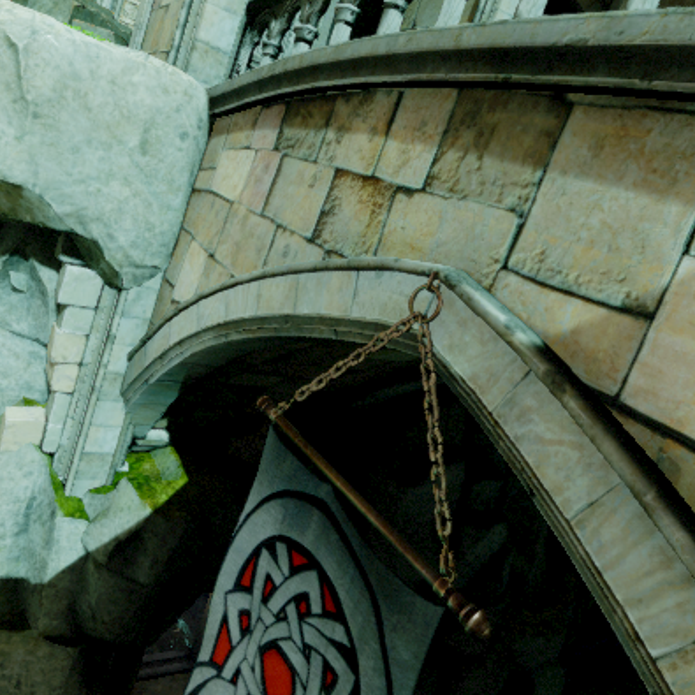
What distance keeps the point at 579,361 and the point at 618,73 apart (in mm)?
1285

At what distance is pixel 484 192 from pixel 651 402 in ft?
4.43

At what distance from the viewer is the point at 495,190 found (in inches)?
122

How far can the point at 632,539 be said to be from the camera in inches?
92.5

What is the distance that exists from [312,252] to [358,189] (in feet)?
2.13

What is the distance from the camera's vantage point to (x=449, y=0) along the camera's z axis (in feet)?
12.3

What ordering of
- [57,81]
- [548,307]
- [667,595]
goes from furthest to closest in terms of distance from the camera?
[57,81] > [548,307] > [667,595]

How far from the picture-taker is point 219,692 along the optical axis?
4.16 metres

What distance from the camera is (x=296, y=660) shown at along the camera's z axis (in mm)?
3644

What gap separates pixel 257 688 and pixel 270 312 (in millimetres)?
2538

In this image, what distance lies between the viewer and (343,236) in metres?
4.09

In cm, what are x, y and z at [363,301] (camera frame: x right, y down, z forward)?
(9, -31, 367)

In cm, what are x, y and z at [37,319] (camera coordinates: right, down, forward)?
(-418, -38, 715)

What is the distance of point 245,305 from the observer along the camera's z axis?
4895 mm

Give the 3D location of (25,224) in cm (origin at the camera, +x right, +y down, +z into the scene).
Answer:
(-402, -153, 645)

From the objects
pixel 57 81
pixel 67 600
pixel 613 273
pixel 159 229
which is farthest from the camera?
pixel 67 600

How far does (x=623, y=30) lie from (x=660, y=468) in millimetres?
1802

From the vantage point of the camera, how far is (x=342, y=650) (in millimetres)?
3358

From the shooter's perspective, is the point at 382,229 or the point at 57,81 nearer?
the point at 382,229

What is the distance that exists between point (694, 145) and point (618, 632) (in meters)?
1.94

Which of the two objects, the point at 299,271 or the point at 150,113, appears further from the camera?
the point at 150,113

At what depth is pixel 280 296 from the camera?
4455 mm
